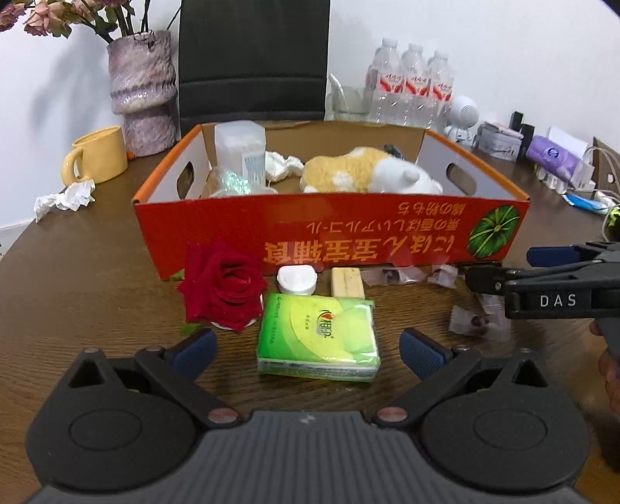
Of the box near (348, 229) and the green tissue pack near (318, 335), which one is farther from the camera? the box
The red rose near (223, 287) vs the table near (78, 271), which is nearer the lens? the red rose
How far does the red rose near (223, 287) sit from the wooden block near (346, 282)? 8.9 centimetres
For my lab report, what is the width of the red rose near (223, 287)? 4.8 centimetres
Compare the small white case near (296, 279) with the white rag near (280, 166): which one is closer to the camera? the small white case
